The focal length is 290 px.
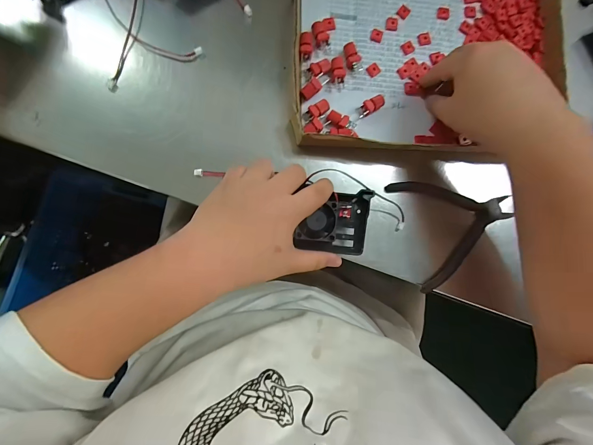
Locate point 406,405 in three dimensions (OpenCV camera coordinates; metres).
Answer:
(0.094, 0.156, 0.249)

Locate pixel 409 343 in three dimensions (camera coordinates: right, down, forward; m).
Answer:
(0.172, 0.184, 0.443)

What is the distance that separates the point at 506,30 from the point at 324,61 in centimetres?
23.4

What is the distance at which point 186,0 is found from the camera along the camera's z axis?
341mm

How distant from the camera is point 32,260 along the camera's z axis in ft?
2.452

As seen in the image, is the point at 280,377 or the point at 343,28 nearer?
the point at 280,377

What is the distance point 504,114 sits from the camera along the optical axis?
0.843ft

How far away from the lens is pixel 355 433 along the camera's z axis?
21.7cm

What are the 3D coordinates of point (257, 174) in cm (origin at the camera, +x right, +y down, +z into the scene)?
(-3.7, -4.5, 27.3)

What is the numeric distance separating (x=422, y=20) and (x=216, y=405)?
456 millimetres

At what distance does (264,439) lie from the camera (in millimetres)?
194

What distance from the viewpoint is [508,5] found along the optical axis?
14.20 inches

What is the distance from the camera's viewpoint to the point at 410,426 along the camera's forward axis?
22.8cm

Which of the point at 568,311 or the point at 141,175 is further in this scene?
the point at 141,175

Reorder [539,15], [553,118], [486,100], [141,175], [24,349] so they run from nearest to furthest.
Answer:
[24,349], [553,118], [486,100], [539,15], [141,175]

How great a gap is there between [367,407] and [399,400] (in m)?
0.032

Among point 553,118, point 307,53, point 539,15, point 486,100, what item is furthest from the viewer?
point 539,15

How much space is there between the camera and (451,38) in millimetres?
357

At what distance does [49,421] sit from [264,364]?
0.161m

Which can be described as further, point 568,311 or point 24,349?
point 568,311

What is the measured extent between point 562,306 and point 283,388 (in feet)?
0.870

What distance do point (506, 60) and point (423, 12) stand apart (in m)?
0.162

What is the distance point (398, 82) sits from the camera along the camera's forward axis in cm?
34.3
